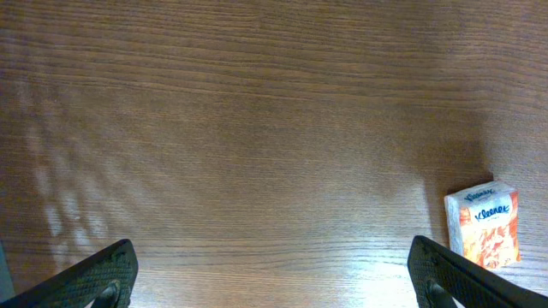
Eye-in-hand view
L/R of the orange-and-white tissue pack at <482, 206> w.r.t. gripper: right
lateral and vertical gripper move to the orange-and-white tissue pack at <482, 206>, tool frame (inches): 7 to the right, 3 down
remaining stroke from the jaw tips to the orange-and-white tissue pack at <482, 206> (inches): 5
